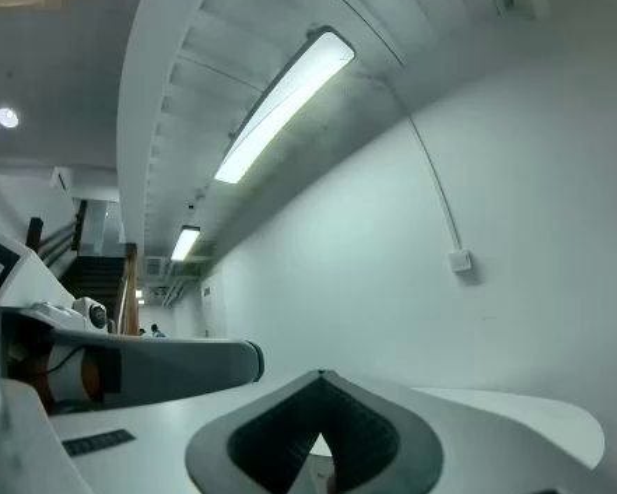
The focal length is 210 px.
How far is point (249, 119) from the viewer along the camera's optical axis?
1.069 m

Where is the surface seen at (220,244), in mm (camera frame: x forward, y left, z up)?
(3155, 1354, 58)

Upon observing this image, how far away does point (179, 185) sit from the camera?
2.001 m

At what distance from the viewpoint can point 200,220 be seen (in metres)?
2.694

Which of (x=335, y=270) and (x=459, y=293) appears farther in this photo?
(x=335, y=270)

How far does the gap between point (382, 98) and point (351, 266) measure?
1.122 m

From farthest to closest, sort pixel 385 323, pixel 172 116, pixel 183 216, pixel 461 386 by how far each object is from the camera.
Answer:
pixel 183 216
pixel 172 116
pixel 385 323
pixel 461 386

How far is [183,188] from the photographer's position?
6.746 ft

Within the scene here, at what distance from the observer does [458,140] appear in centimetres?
84.0

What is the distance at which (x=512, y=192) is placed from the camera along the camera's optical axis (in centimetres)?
65.0

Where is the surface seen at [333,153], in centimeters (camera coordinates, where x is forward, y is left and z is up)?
(149.3, -17.6, 69.1)

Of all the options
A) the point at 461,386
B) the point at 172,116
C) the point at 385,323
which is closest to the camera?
the point at 461,386

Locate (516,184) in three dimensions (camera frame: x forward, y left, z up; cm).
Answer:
(63.7, -85.7, 29.1)

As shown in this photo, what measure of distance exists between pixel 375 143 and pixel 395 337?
3.792 feet

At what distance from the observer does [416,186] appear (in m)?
1.002

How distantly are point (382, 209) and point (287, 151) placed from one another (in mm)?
1140

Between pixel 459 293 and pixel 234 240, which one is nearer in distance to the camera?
pixel 459 293

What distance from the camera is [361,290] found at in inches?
47.16

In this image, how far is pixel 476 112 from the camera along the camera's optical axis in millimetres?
767

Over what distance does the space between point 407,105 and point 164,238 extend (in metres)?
3.385

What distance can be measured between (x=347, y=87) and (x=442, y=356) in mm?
1734

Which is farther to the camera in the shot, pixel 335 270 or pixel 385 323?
pixel 335 270

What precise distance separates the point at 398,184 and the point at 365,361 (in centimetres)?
104.6
